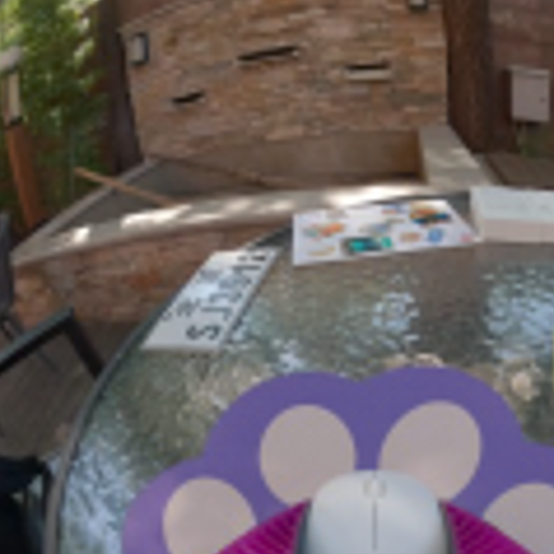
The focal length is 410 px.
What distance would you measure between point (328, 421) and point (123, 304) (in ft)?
5.973

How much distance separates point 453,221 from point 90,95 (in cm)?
339.0

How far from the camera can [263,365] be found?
1.000ft

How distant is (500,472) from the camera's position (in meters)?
0.176

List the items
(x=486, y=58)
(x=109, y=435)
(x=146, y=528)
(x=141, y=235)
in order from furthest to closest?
(x=486, y=58) → (x=141, y=235) → (x=109, y=435) → (x=146, y=528)

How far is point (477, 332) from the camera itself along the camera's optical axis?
0.286 meters

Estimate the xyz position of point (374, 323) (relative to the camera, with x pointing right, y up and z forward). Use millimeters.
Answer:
(79, -37, 322)

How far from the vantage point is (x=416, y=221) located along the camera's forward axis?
1.596 ft

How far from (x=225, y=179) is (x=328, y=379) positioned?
330.8 cm

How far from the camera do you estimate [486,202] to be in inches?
17.52

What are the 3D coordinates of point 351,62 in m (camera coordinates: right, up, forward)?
(0.447, 1.633, 2.722)

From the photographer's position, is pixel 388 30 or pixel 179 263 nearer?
pixel 179 263

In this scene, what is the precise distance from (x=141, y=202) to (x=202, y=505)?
10.424 feet

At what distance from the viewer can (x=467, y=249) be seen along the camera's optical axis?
1.340 ft

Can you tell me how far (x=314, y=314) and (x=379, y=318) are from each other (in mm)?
57

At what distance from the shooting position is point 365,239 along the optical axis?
0.462m

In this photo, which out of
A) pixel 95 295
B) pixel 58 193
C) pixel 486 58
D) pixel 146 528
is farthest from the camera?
pixel 58 193

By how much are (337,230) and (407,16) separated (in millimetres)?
2797

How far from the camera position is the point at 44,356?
190.0 centimetres

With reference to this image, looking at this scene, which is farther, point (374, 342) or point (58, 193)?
point (58, 193)

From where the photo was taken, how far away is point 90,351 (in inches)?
28.16

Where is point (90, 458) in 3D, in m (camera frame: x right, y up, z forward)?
(-0.145, -0.121, 0.255)

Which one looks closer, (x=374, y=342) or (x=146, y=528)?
(x=146, y=528)
